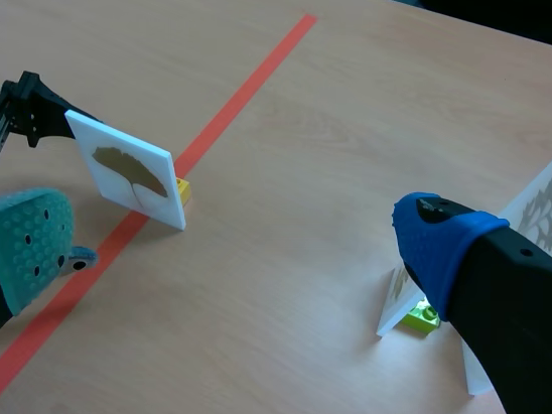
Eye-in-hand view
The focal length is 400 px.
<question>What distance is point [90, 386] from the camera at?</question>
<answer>about 281 millimetres</answer>
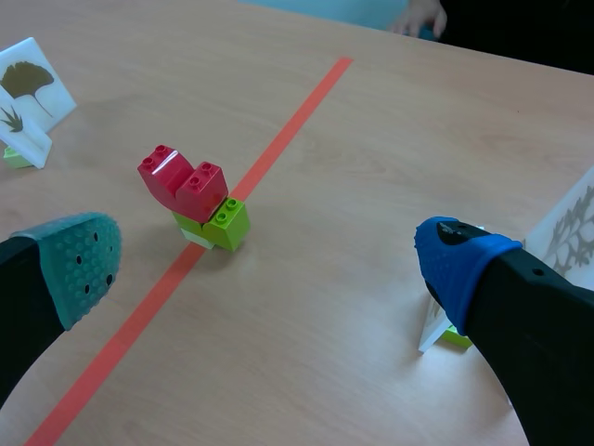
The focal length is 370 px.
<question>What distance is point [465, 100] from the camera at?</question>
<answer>about 483 millimetres</answer>
